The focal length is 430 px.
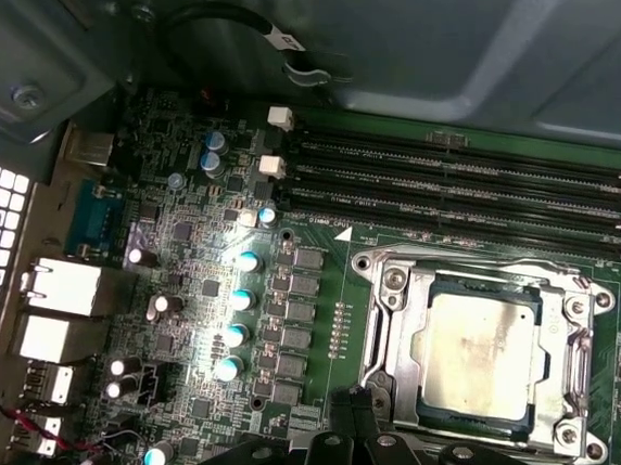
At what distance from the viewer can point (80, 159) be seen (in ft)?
0.52

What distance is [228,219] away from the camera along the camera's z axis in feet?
0.58

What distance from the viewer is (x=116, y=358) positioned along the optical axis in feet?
0.56

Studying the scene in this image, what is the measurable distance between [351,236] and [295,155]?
4.0cm

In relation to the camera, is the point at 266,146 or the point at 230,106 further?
the point at 230,106

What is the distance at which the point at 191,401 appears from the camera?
16.8 cm

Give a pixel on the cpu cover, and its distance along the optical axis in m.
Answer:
(558, 364), 0.156 m

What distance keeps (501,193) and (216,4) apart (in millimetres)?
126

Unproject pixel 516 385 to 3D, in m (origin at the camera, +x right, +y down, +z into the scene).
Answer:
(0.075, 0.056, 0.155)

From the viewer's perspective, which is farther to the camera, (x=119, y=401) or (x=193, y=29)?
(x=119, y=401)

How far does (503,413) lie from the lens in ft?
0.51

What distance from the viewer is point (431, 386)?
157 mm

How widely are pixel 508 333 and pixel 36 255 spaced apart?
17.2 cm

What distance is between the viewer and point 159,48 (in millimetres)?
149

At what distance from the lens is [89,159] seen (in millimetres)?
158

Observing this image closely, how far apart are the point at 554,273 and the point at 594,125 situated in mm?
59

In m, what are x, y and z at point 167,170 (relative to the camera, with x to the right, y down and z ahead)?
(-0.060, -0.026, 0.183)

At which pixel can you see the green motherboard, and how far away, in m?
(190,288), 0.175 m

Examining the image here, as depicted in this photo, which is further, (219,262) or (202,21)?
(219,262)
